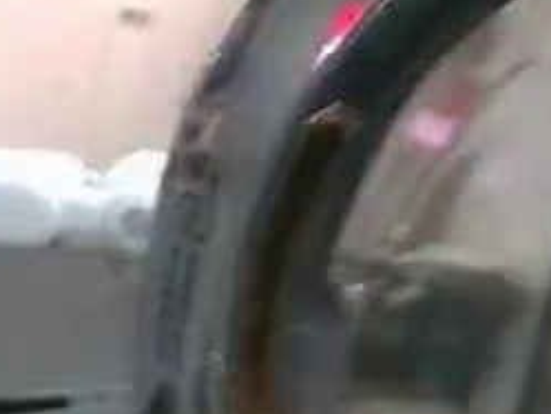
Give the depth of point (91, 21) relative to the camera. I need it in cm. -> 338.4 centimetres
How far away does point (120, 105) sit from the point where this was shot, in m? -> 3.464 metres
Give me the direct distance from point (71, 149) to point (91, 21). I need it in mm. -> 584 millimetres
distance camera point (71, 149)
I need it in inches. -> 134.6 inches
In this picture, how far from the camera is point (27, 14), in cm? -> 328.3 centimetres
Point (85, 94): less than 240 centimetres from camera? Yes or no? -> No
